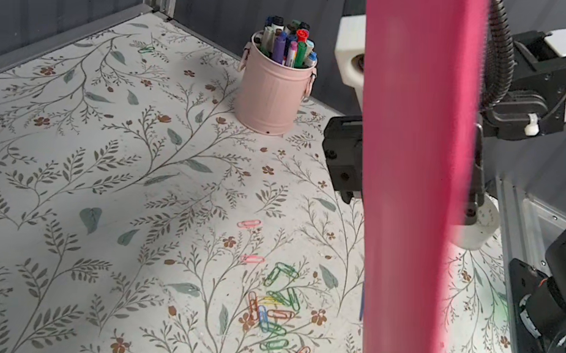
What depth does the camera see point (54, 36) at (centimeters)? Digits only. 68.9
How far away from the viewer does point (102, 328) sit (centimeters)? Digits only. 40.5
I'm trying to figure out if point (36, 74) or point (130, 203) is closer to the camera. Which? point (130, 203)
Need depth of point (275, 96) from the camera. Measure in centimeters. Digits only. 59.9
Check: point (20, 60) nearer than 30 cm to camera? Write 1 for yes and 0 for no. 0
